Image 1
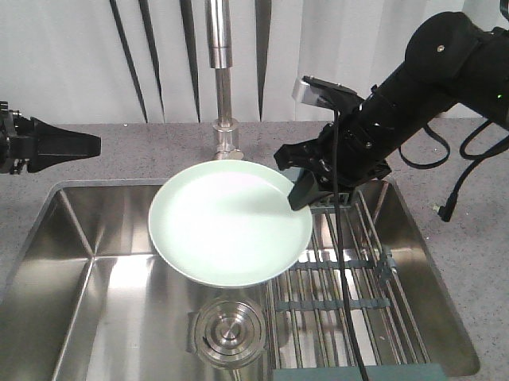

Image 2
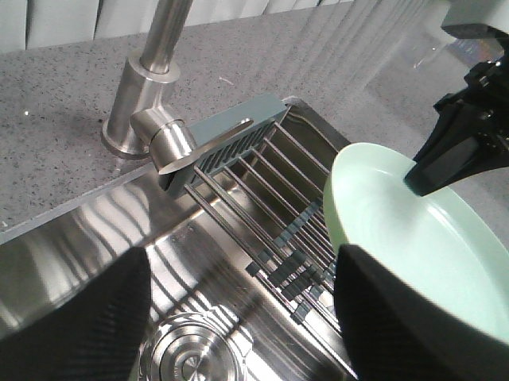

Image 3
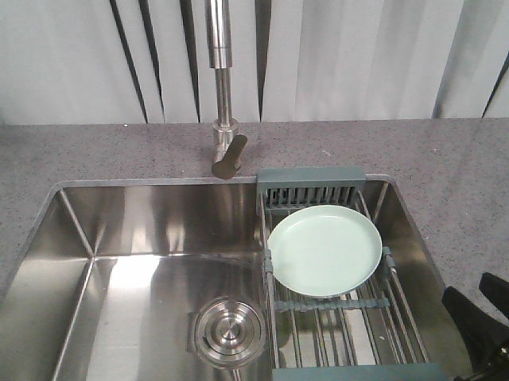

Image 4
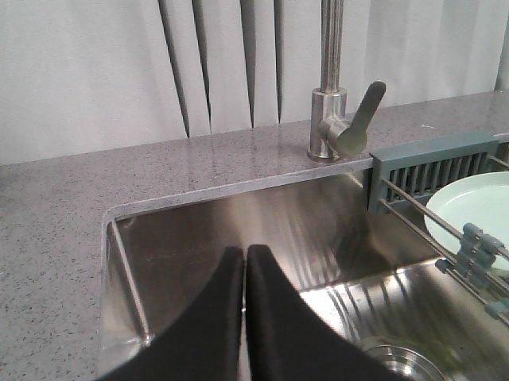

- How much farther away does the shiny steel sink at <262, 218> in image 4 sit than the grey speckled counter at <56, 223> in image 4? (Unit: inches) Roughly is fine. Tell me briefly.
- 4 in.
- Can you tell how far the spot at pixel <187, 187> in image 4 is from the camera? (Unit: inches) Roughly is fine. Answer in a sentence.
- That's 19 in.
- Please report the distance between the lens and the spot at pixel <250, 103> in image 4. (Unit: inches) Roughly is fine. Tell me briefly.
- Looks like 26 in.
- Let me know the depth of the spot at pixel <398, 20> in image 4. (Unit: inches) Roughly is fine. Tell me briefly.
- Estimated at 26 in.
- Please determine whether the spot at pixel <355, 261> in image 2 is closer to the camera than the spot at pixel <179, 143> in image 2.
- yes
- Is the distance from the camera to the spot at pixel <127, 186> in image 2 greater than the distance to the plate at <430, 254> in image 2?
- yes
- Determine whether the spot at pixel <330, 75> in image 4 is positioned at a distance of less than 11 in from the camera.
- no
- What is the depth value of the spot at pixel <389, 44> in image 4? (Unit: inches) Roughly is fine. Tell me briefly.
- About 26 in from the camera.
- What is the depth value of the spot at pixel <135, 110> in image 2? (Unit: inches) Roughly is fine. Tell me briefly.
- 13 in or so.
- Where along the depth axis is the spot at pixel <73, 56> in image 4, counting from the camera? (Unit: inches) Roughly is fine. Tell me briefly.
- Somewhere near 22 in.
